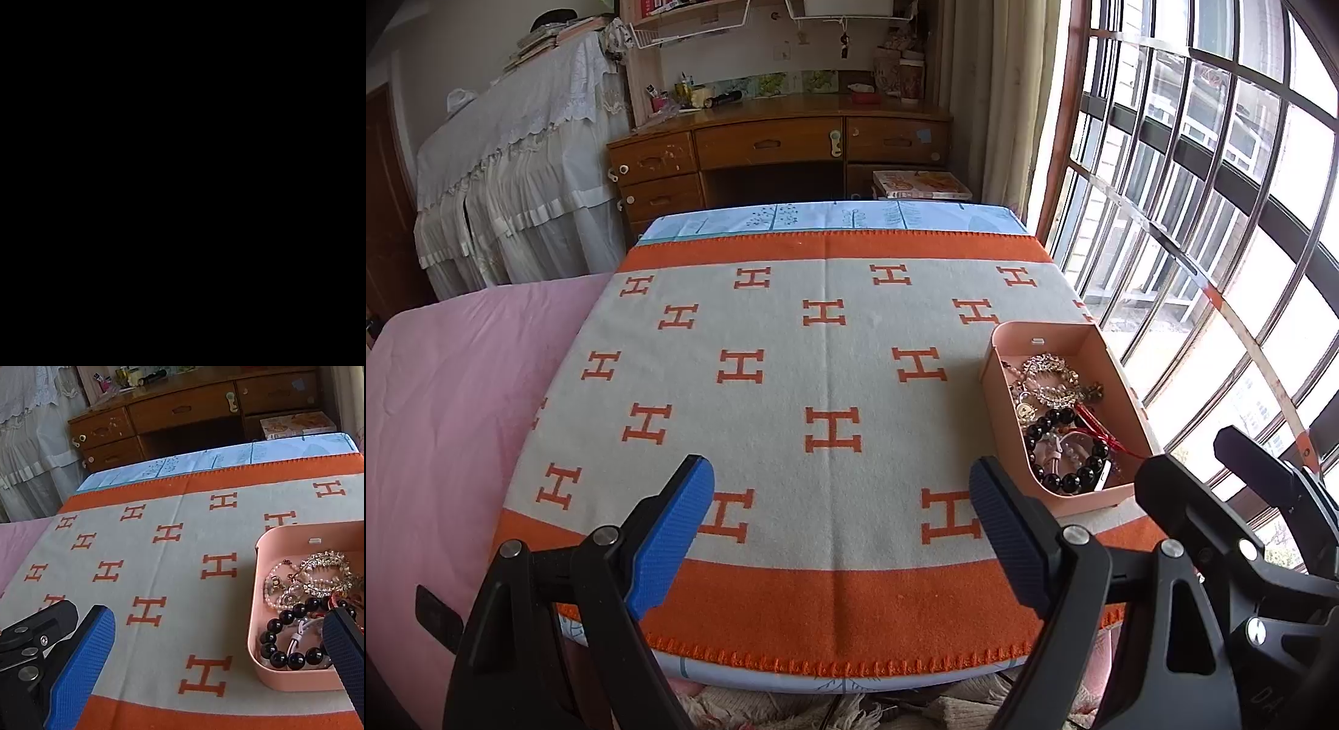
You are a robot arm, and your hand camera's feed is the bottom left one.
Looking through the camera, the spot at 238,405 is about 113.2 cm away.
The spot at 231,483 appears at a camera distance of 53.1 cm.
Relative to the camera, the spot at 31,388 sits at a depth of 131.0 cm.
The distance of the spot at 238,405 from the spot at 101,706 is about 118.3 cm.
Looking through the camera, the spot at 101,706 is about 28.3 cm away.
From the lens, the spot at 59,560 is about 52.1 cm away.
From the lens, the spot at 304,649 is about 24.6 cm away.
